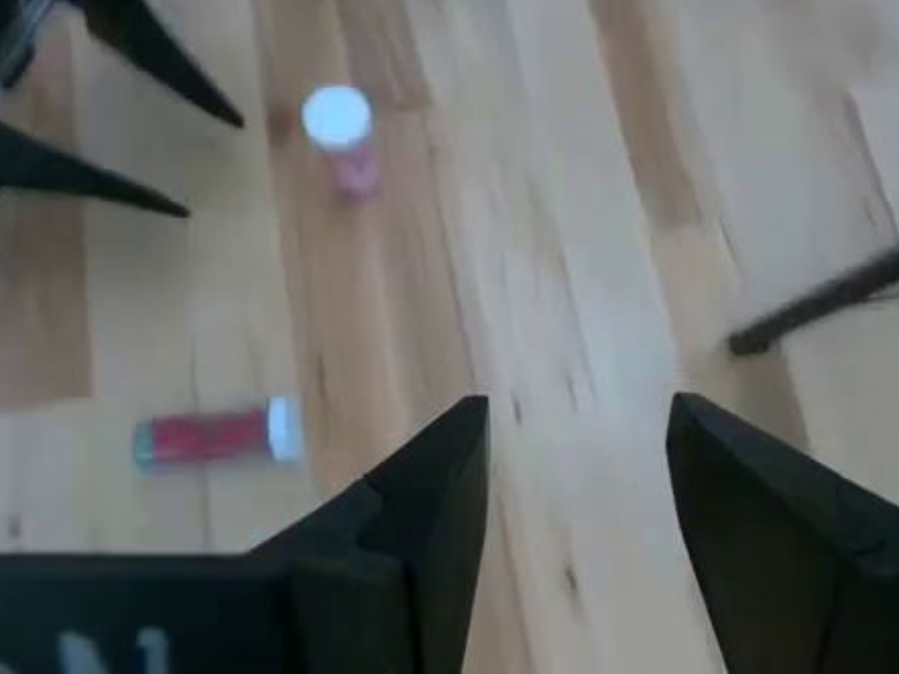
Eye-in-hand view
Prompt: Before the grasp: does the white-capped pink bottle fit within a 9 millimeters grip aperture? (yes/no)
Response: no

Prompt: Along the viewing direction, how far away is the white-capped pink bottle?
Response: 261 millimeters

